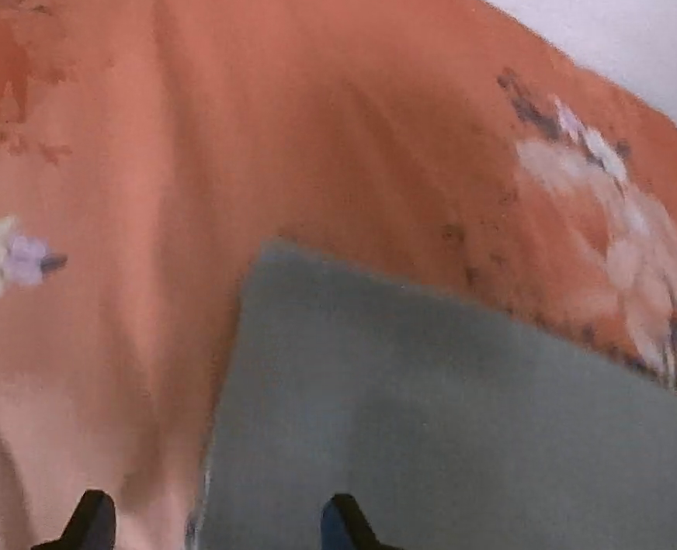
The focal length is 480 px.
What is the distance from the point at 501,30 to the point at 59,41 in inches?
14.46

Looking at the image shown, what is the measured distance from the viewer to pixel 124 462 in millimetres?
115

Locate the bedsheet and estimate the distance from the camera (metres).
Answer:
(237,123), 0.215 metres

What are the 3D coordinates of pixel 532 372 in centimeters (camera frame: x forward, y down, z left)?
(19.7, 3.8, -8.8)

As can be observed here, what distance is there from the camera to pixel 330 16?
0.30 m

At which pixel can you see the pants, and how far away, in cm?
(508, 455), 16.9 cm

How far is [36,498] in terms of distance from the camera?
9.9 centimetres

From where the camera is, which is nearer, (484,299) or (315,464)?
(315,464)

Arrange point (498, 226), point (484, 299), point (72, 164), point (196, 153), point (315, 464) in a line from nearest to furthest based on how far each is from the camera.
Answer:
point (315, 464)
point (72, 164)
point (196, 153)
point (484, 299)
point (498, 226)

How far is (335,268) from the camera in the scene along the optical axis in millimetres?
190

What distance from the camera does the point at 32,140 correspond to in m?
0.17

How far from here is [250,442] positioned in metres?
0.13

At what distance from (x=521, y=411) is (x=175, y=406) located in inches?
5.37

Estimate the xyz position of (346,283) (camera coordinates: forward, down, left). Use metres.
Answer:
(0.187, 0.003, -0.003)

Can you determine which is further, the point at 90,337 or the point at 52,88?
the point at 52,88

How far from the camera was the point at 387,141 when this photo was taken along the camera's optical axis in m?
0.25

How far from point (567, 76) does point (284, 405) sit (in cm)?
43.7

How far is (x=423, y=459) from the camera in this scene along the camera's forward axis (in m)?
0.16

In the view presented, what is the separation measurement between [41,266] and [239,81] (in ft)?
0.47
